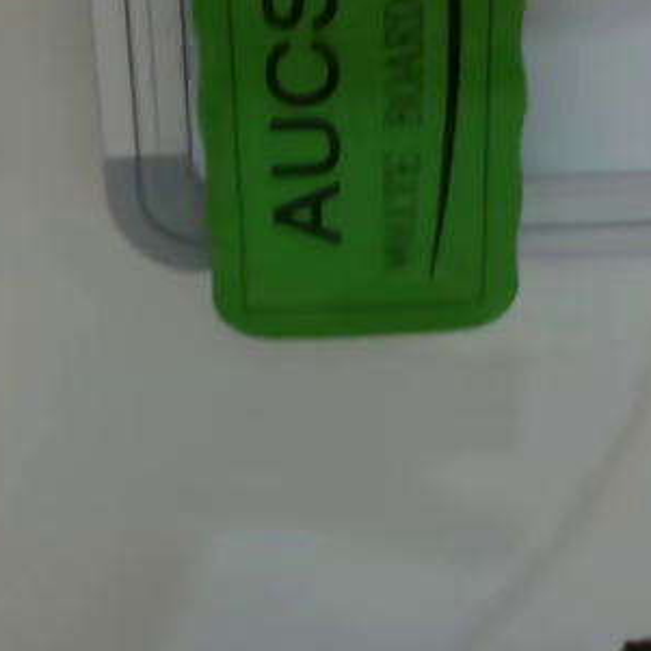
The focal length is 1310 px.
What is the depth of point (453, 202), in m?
0.236
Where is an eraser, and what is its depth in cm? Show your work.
Position in the image: (362, 76)
Opposite edges: (200, 87), (526, 87)
Size in the image = 526 − 200 = 326 px
True size ≈ 5.6 cm
Distance from the camera = focal length × true size / size in the image = 1310 × 5.6 / 326 = 22.5 cm
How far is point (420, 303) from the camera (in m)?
0.246
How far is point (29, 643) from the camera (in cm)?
32.1
